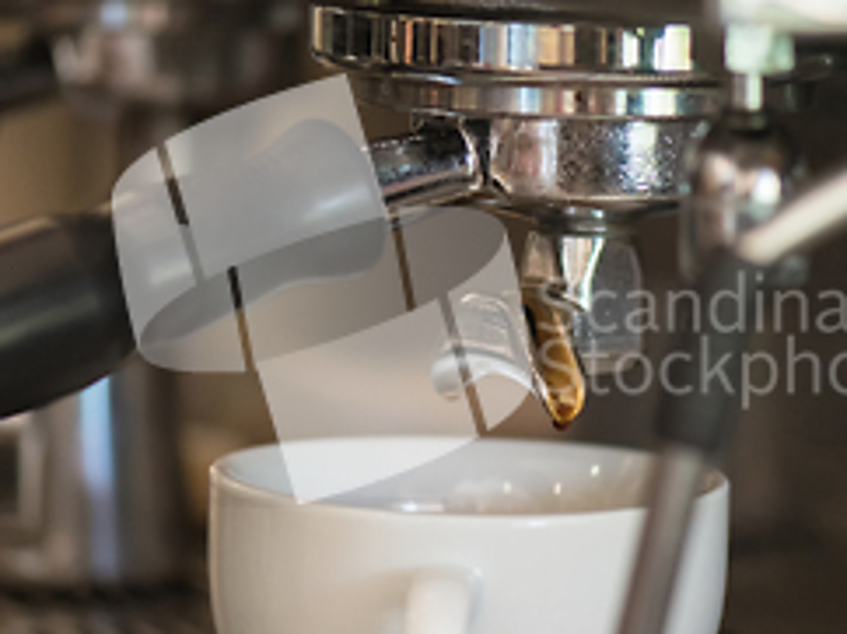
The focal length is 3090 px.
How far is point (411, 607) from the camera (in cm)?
53.3
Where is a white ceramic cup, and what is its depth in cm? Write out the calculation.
Location: (446, 621)
Edge pixels: (218, 632), (719, 604)
Span in pixels = sqrt((719 - 218)^2 + (632 - 604)^2) = 502 px
Actual span: about 8.9 cm
Depth = focal length * actual span / span in pixels = 3090 * 8.9 / 502 = 54.8 cm
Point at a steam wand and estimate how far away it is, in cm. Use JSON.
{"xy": [719, 411], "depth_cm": 44.3}
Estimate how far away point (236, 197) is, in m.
0.52
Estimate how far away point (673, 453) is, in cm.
44.1
